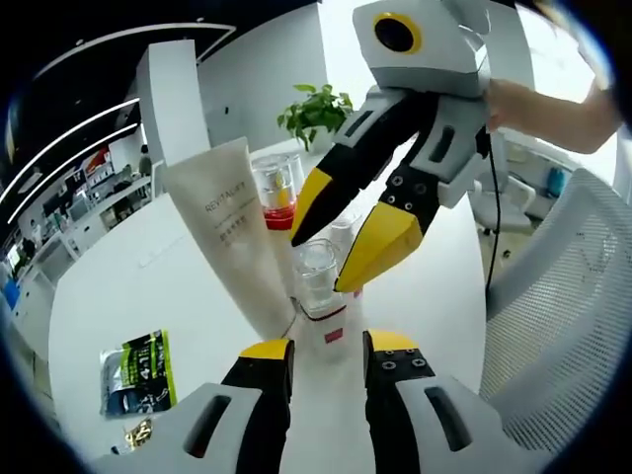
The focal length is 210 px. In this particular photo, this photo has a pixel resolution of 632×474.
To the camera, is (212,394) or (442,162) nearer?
(212,394)

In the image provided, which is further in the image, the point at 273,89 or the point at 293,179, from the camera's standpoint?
the point at 273,89

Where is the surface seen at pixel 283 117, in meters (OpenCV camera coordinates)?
(-0.170, -0.565, 0.860)

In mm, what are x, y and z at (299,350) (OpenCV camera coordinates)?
(-20, 113, 188)

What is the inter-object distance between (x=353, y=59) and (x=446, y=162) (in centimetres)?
256.7

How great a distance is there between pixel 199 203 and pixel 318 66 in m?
2.71

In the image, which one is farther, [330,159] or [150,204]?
[150,204]

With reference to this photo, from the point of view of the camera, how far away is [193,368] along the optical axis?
0.17 metres

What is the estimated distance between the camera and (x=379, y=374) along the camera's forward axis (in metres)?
0.06

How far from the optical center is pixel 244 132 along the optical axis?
2.82 metres

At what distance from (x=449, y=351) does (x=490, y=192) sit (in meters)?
1.59

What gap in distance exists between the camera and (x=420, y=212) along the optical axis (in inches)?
3.22

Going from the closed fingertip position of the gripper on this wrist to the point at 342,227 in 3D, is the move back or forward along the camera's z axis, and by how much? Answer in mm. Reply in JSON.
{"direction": "forward", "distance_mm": 19}

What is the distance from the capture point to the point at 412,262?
0.27m

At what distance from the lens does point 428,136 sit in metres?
0.09

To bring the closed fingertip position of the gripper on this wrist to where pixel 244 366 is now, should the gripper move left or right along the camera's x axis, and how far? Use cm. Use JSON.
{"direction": "left", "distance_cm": 2.8}

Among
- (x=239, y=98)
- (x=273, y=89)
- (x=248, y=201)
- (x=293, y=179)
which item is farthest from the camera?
(x=239, y=98)

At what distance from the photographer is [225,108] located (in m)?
2.66

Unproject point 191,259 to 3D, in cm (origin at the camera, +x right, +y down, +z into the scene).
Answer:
(-24.1, 4.1, 33.8)

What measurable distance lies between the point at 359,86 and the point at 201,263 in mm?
2433

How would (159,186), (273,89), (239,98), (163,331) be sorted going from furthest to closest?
(239,98) > (273,89) > (159,186) > (163,331)

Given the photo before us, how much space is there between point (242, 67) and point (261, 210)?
339.1 cm

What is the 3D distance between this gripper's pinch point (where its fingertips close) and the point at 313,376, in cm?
8.7

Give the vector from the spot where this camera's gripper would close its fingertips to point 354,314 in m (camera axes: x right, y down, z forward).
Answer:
(0.040, 0.034, 0.093)

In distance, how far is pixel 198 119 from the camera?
220.2 cm

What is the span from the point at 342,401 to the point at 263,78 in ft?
10.51

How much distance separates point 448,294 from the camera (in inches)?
8.40
